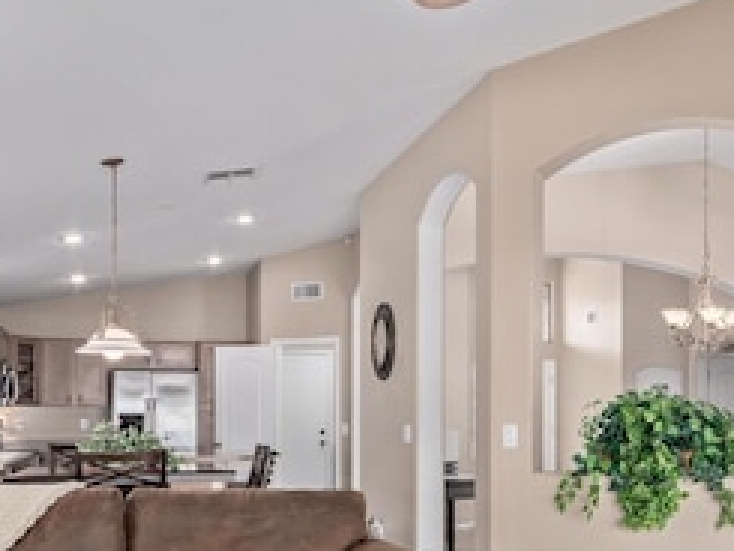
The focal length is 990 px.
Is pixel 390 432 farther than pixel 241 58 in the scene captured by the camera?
Yes

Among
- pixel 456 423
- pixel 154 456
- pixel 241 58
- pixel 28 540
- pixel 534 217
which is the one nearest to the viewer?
pixel 28 540

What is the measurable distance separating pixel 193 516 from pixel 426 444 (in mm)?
2903

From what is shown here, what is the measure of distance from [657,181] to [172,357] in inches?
226

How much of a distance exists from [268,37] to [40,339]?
7.81m

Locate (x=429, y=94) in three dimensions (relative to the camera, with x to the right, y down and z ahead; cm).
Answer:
(37, -99, 570)

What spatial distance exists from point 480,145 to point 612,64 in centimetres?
84

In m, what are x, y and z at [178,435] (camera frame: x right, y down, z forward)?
(-2.04, 1.78, 10.93)

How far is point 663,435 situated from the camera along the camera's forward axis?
4.49 meters

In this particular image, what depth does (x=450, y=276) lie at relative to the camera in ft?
33.2

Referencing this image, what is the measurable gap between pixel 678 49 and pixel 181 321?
747 centimetres

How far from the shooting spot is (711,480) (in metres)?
4.43

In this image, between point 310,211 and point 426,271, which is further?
point 310,211

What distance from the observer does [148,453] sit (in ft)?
20.7

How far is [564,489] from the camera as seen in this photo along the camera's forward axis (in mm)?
4734

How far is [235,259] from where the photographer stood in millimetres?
10397

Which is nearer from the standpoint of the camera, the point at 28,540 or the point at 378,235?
the point at 28,540

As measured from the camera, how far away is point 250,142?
5812 mm

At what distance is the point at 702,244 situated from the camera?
25.1 ft

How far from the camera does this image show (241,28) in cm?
409

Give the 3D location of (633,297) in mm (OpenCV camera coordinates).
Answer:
(2871, 250, 10454)

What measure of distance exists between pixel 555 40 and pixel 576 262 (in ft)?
15.2

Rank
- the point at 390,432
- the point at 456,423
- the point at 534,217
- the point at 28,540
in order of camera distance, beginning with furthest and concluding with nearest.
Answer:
the point at 456,423 > the point at 390,432 > the point at 534,217 > the point at 28,540
